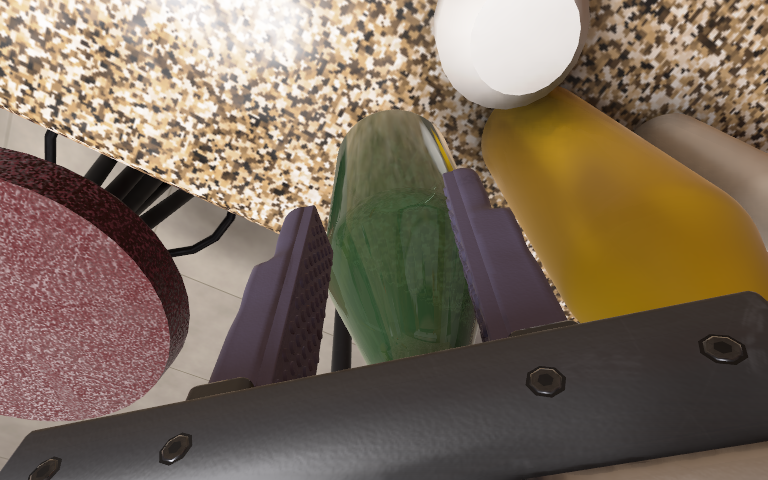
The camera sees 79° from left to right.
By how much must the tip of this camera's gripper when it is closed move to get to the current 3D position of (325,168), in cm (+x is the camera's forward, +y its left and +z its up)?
(22.5, 4.8, 5.0)

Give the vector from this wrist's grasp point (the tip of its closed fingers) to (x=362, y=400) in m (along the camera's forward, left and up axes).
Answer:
(-0.090, 0.003, -0.030)

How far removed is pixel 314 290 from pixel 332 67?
0.834ft

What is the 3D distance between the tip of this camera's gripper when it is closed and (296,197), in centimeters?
25.1

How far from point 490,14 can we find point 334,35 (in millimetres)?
125

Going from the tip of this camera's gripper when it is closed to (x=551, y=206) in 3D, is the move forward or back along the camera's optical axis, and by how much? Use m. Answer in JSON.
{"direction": "forward", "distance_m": 0.078}

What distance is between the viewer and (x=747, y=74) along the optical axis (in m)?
0.35

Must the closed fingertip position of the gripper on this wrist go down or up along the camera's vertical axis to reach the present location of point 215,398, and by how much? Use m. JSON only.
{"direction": "down", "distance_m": 0.032}

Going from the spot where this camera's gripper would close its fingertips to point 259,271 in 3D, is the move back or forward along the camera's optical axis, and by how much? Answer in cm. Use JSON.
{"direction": "back", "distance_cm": 3.0}

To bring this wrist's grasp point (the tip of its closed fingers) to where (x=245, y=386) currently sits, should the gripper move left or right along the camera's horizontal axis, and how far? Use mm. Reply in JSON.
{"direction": "left", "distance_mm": 26}

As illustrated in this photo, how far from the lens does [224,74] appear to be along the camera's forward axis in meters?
0.34

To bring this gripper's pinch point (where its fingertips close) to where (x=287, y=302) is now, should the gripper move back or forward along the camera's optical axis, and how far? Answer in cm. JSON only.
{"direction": "back", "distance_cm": 4.4}

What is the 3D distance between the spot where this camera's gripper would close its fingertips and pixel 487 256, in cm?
5.7

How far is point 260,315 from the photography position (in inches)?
4.15

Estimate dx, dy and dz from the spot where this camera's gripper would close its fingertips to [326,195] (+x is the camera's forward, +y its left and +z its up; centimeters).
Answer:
(23.8, 4.9, 2.9)

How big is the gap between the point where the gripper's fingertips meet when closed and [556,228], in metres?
0.11

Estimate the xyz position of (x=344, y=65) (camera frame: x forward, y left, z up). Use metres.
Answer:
(0.337, 0.029, 0.127)

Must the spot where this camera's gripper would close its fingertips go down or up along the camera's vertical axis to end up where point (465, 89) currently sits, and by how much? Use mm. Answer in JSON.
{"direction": "up", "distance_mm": 84}

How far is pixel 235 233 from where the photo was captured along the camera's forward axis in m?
1.50

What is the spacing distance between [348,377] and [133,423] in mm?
34
